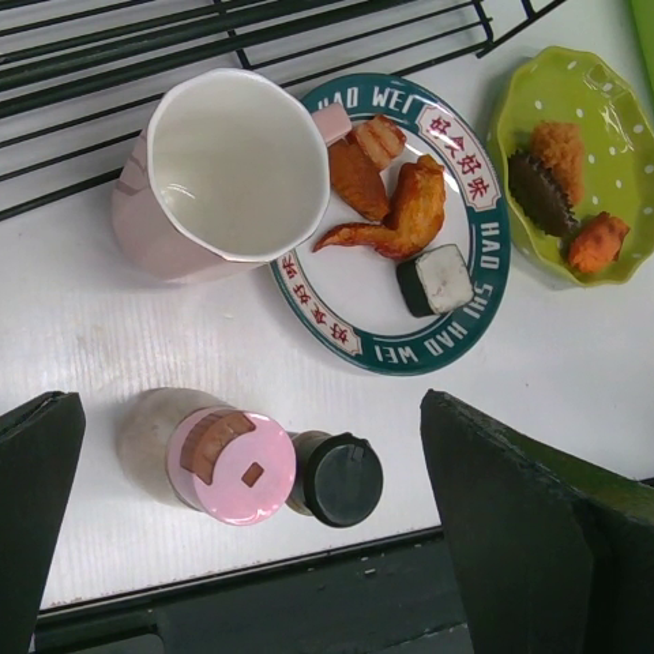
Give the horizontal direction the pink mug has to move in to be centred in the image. right
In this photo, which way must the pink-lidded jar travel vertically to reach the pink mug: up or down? up
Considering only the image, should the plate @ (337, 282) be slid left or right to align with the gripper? left
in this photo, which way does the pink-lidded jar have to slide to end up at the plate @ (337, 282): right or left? right
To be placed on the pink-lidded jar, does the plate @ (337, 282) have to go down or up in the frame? down
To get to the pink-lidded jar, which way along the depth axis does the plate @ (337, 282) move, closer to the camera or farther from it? closer
